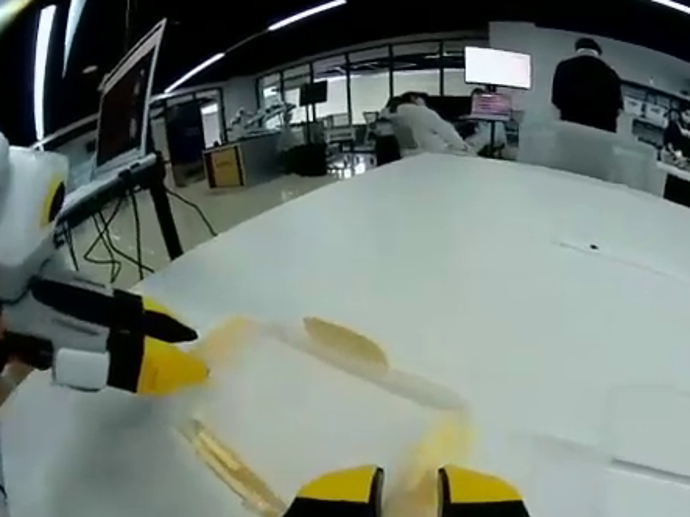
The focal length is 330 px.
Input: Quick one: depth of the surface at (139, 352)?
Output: Approx. 14.6 centimeters
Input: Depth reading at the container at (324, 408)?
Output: Approx. 17.2 centimeters
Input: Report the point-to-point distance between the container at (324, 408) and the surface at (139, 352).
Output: Approx. 11.0 centimeters
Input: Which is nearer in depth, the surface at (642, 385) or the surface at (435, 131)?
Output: The surface at (642, 385)
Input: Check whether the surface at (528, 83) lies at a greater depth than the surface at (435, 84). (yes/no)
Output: No
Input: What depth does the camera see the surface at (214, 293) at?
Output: Approx. 31.9 centimeters
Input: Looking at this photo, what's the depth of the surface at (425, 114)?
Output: Approx. 187.9 centimeters
